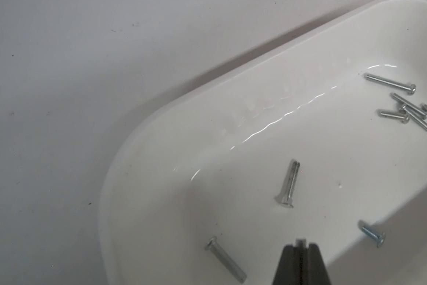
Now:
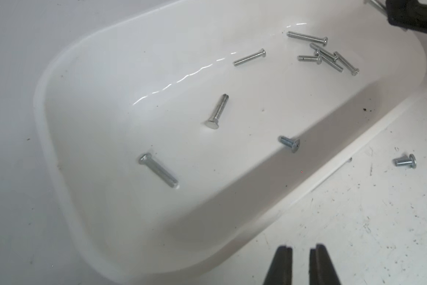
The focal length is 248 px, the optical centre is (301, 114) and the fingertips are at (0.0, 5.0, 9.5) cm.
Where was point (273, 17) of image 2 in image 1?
[351, 60]
